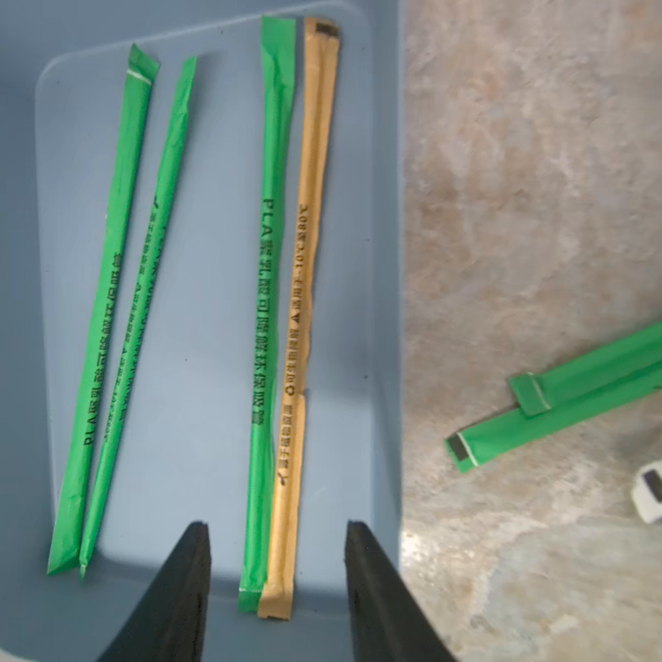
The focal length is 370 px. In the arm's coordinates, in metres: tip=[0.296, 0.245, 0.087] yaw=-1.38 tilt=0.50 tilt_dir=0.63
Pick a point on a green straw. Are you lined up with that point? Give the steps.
Green straw: pixel (181, 108)
Spot straight below the gripper: (325, 451)
Gap right in the picture ≈ -0.062 m
Gap up in the picture ≈ 0.139 m
Picture right, in the arm's axes = (cos(yaw), sin(yaw)) = (cos(-1.38), sin(-1.38)) = (0.190, -0.982)
Picture up, in the arm's axes = (-sin(yaw), cos(yaw)) = (0.982, 0.190)
Move = gap right × picture right + gap up × picture up = -0.062 × (0.190, -0.982) + 0.139 × (0.982, 0.190) = (0.125, 0.087) m
New position = tip + move = (0.296, 0.245) + (0.125, 0.087) = (0.421, 0.332) m
Length of the move = √(0.125² + 0.087²) = 0.152 m
Lined up (within 0.02 m)? 0.152 ≥ 0.02, so no
